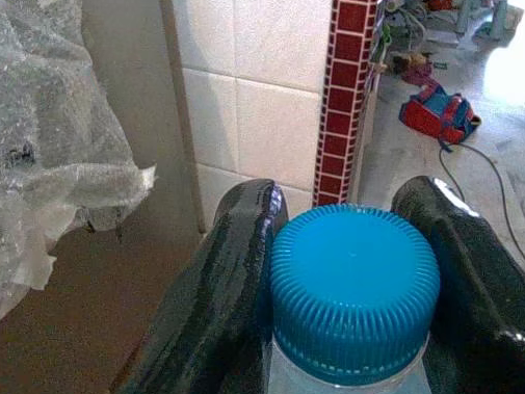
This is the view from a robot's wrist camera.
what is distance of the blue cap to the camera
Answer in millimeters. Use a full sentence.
Relative to the camera, the blue cap sits at a depth of 65 mm.

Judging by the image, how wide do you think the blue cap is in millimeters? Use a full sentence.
The blue cap is approximately 26 mm in width.

